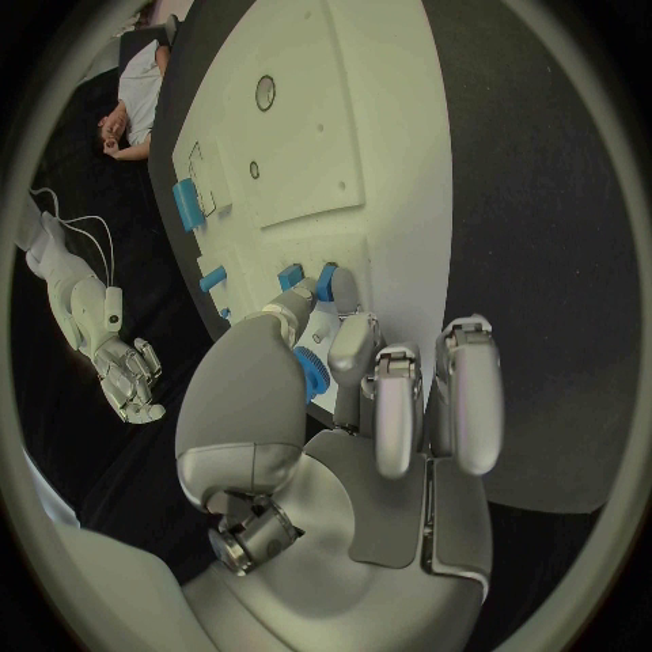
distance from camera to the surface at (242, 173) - 0.135 m
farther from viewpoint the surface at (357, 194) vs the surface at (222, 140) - The surface at (222, 140)
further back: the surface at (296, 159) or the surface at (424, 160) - The surface at (296, 159)
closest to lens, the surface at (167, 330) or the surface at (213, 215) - The surface at (213, 215)
